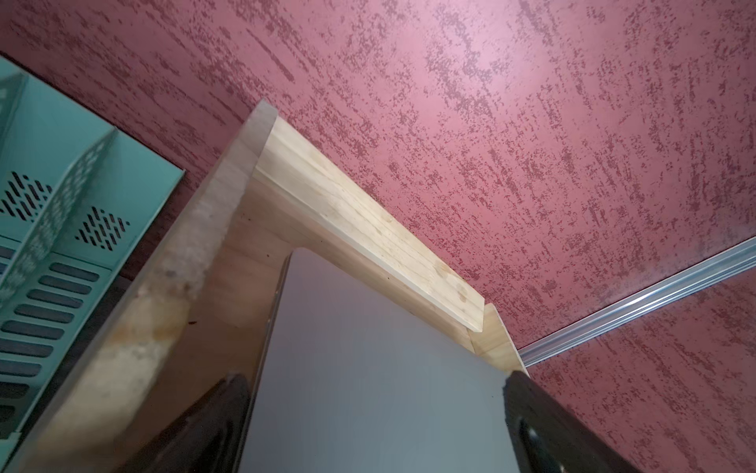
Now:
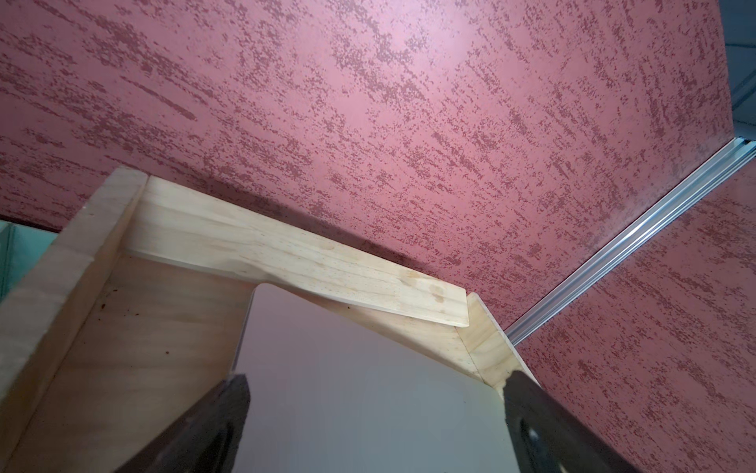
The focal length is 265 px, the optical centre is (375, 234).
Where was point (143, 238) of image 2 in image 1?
[265, 161]
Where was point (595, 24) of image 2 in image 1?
[660, 91]
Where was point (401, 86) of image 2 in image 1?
[474, 100]
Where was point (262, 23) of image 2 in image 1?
[376, 15]
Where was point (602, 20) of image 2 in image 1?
[667, 88]
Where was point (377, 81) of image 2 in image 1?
[456, 90]
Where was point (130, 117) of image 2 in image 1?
[241, 65]
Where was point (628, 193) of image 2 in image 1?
[651, 256]
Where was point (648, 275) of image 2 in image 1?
[653, 340]
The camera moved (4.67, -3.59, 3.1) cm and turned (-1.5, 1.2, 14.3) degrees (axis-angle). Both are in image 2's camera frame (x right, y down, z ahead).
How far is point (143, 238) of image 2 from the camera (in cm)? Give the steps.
In image 1: (265, 161)
Lens distortion: small
Without the rotation = (265, 161) rotated by (1.5, -1.2, -14.3) degrees = (242, 184)
Shift in x = 242 - 143 = 99 px
Pixels from centre = 242 - 375 = -133 px
Depth = (focal length * move right - pixels from centre * move ahead) / shift = (265 * 4.67 - (-133) * 3.1) / 99 = (1237.55 - (-412.3)) / 99 = 1649.85 / 99 = 16.7 cm
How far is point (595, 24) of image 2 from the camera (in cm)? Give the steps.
In image 1: (660, 91)
Lens distortion: small, but non-square pixels can throw off triangulation
Depth by eye ≈ 31.8 cm
